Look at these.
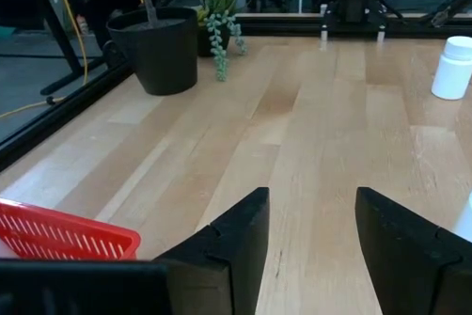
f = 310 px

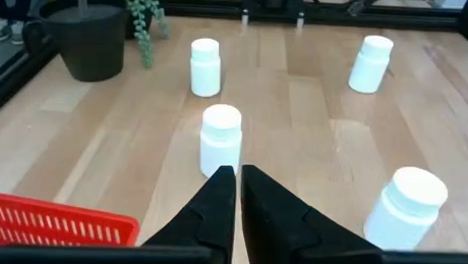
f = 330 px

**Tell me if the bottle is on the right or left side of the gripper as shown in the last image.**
right

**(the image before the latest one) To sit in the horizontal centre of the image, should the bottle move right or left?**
left

